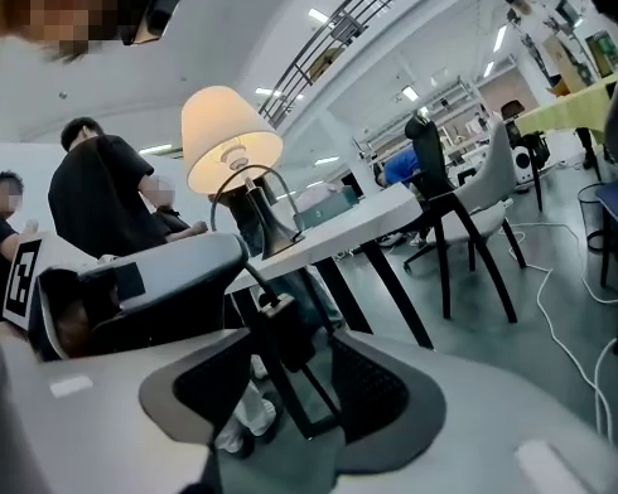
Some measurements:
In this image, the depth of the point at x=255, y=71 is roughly 349 centimetres.
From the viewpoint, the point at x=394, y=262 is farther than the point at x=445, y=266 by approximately 105 centimetres.
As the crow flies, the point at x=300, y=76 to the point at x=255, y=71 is 161 centimetres.
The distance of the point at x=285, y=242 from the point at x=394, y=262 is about 171 centimetres.
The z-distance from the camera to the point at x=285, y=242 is 34 centimetres.
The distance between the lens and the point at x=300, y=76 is 295 centimetres.
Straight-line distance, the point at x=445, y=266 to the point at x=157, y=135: 634 centimetres.
